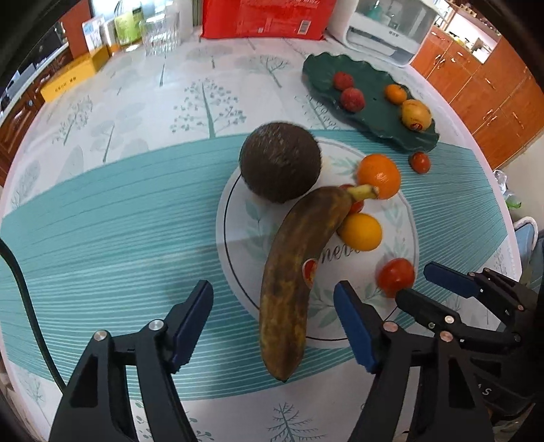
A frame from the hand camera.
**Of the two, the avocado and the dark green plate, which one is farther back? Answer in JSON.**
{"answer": "dark green plate"}

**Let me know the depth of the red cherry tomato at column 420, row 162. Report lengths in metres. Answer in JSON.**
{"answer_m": 0.204}

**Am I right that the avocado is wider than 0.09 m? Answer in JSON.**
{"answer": false}

